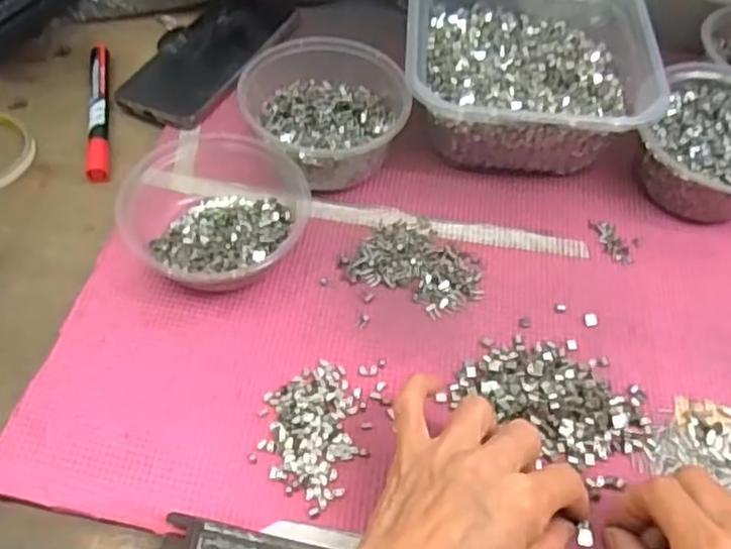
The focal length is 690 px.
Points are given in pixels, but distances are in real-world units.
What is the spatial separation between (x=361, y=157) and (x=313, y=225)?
0.185 feet

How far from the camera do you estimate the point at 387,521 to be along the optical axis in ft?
1.006

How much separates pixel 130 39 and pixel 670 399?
0.508 meters

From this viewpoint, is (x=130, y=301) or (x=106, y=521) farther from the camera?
(x=130, y=301)

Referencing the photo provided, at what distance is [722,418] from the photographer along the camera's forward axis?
400 millimetres

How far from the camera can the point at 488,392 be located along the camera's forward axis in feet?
1.302

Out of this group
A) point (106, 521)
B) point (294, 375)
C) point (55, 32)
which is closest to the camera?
point (106, 521)

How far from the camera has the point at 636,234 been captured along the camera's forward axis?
1.567 feet

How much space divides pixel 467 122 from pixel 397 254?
10.1cm

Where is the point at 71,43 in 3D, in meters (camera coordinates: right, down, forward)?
(-0.250, -0.196, 0.587)

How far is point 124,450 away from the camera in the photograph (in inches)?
14.79

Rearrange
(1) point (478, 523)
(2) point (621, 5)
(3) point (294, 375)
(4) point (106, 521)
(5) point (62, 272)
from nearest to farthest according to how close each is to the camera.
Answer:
(1) point (478, 523) < (4) point (106, 521) < (3) point (294, 375) < (5) point (62, 272) < (2) point (621, 5)

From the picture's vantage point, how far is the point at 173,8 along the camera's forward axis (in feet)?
1.959

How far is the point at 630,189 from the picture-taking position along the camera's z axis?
1.636ft

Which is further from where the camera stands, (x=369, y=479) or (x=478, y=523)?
(x=369, y=479)

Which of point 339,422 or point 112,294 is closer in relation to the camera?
point 339,422

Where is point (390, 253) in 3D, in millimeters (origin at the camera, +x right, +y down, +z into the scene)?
(16, -14, 455)

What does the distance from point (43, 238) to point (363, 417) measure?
9.88 inches

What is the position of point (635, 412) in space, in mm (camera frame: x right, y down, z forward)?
(155, 79, 398)

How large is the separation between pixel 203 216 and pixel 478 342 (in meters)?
0.197

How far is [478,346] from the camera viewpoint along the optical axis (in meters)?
0.421

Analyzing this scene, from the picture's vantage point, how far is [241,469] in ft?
1.219

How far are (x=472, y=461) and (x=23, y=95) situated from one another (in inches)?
18.12
